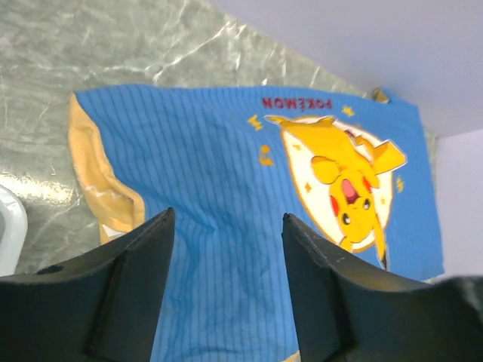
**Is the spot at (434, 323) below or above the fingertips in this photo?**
below

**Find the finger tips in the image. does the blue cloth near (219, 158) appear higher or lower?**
higher

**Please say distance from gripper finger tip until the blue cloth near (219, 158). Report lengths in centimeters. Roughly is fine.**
about 24 cm

